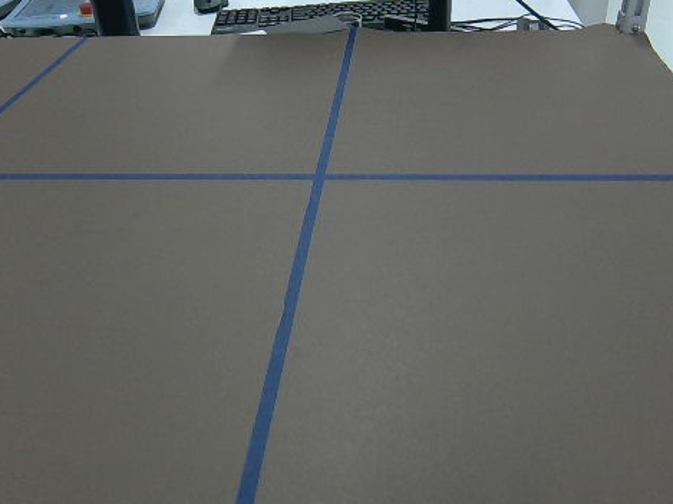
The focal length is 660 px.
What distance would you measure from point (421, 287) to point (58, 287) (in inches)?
11.04

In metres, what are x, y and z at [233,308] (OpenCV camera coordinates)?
(-0.076, 0.041, 0.491)

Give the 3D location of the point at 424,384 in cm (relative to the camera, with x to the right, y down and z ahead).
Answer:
(5.6, 8.4, 42.2)

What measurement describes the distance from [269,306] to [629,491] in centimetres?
26.3

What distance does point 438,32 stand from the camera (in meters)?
0.934

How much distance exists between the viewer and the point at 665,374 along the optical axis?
415 millimetres

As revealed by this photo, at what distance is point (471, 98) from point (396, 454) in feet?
1.603

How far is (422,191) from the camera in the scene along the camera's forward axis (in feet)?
1.973

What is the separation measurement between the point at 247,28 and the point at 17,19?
0.477 meters

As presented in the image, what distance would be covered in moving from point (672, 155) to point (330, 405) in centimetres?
43.5

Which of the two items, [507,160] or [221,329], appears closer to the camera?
[221,329]

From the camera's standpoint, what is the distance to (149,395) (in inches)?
16.93

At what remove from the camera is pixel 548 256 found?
517mm

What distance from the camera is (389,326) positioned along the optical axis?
46.5 centimetres

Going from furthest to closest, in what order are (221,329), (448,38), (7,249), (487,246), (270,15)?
(270,15), (448,38), (7,249), (487,246), (221,329)

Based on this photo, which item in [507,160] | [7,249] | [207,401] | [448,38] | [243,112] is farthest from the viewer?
[448,38]

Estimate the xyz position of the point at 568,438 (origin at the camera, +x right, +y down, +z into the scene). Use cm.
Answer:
(13.5, 10.8, 38.3)

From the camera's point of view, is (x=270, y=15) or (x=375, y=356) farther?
(x=270, y=15)

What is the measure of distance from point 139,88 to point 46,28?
2.034 feet

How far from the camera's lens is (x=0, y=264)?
55.0cm

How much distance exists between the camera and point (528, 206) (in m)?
0.573

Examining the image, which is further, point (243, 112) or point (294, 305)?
point (243, 112)

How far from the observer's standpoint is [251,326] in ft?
1.556
